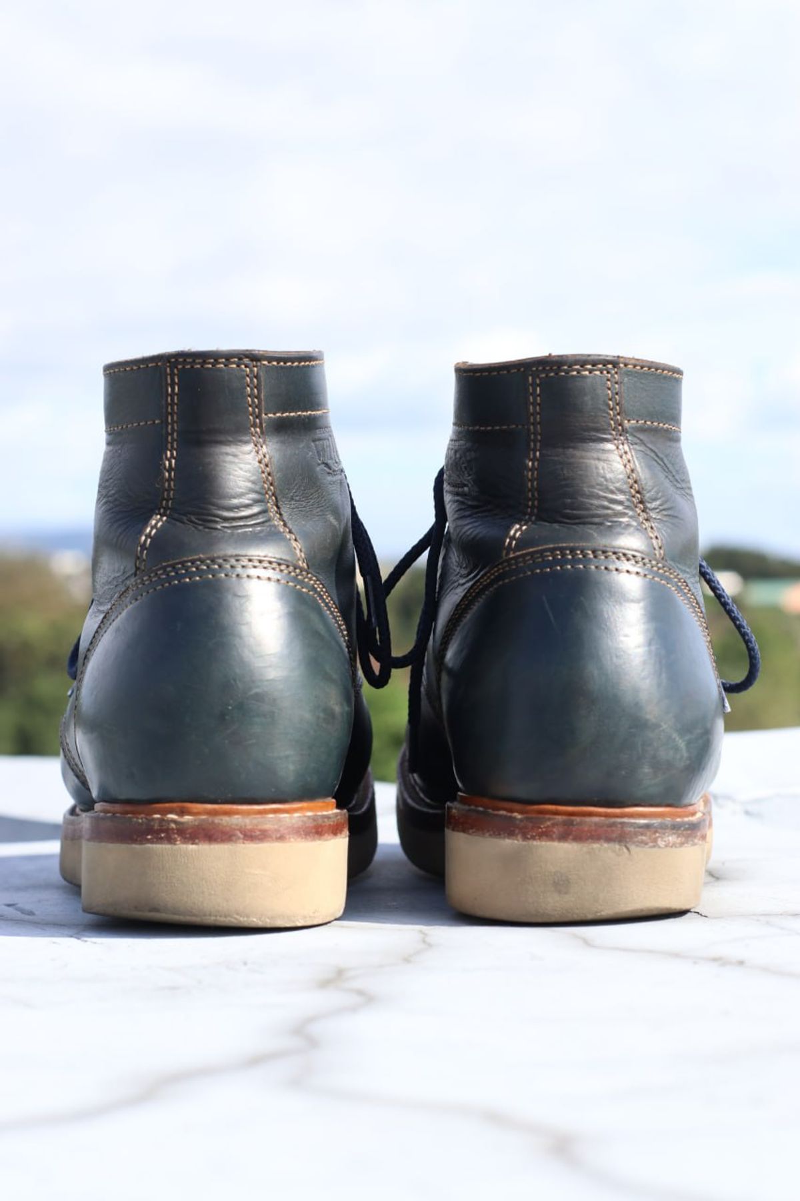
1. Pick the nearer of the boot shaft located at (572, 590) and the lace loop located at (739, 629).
The boot shaft is the nearer one.
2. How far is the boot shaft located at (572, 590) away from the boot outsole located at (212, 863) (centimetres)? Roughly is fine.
Just about 13 centimetres.
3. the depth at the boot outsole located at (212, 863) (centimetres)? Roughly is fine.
59 centimetres from the camera.
